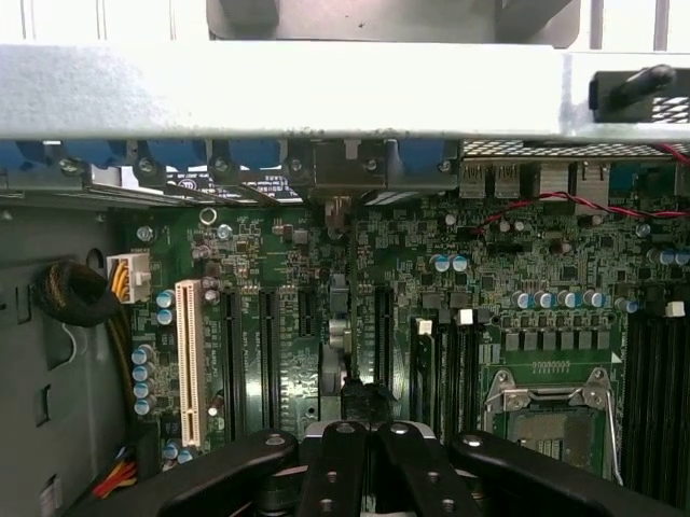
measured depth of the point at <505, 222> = 0.220m.
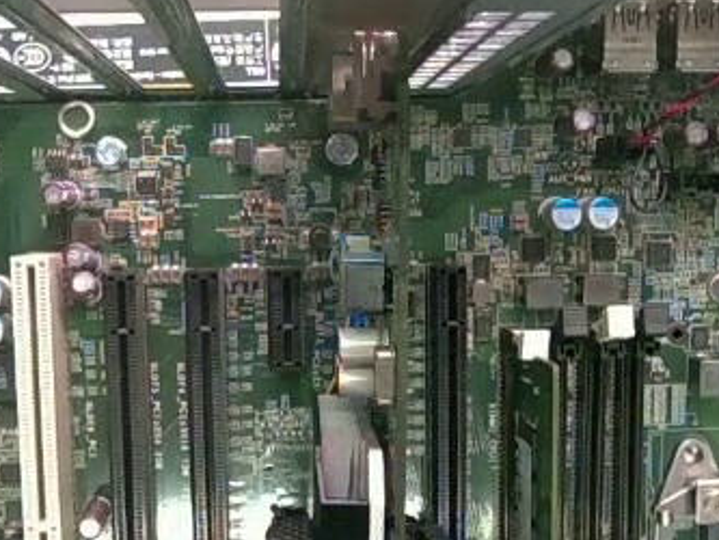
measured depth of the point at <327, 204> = 0.218m.
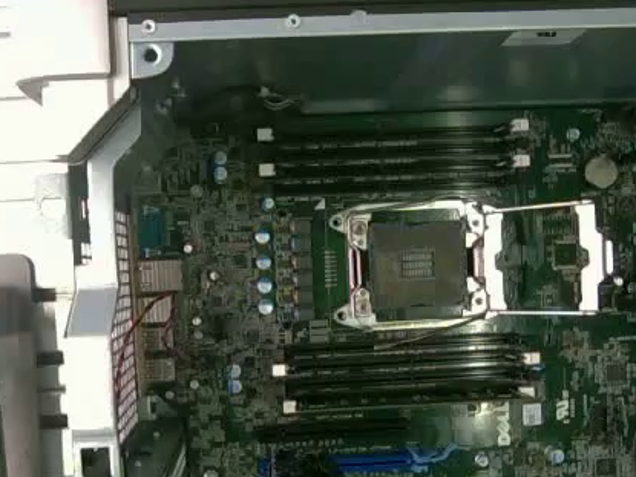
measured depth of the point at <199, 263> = 0.354m.
